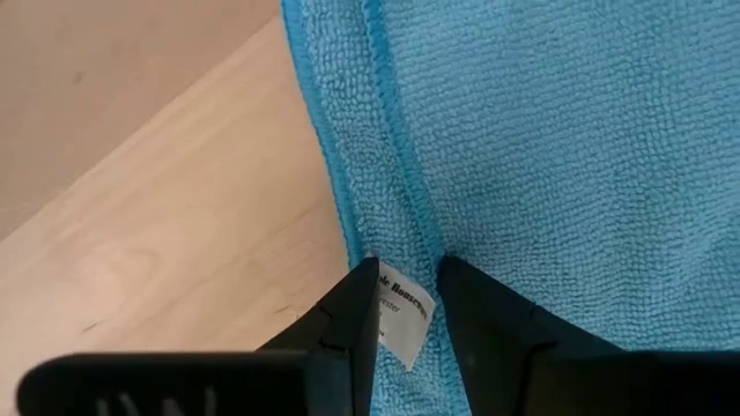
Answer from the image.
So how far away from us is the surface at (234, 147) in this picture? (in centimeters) Maybe 10.3 centimeters.
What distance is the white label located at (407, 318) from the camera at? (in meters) 0.109 meters or so.
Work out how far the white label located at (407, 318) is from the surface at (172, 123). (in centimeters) Estimated: 8.6 centimeters.
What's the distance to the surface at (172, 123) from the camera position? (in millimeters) It's roughly 103 millimeters from the lens.
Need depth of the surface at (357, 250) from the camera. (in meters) Close to 0.107 meters.
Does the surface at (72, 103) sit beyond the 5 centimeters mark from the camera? yes
